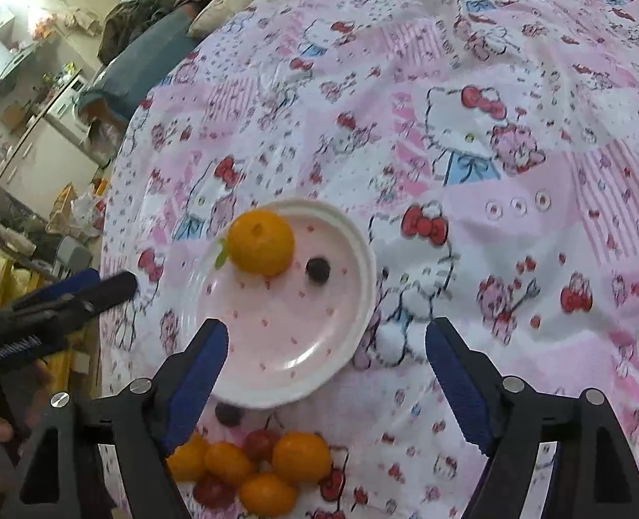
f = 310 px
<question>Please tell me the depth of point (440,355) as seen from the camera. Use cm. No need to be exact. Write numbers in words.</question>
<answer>ten centimetres</answer>
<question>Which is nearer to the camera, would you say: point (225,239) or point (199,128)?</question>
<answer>point (225,239)</answer>
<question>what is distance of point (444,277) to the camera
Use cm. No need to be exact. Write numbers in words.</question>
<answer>twenty-two centimetres</answer>
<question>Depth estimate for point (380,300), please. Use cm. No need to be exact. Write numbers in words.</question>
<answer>twenty-four centimetres</answer>
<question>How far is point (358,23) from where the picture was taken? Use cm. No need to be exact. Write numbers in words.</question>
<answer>forty-three centimetres</answer>
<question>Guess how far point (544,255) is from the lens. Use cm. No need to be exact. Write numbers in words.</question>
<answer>nineteen centimetres</answer>
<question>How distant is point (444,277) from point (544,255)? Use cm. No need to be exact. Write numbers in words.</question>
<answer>eight centimetres</answer>
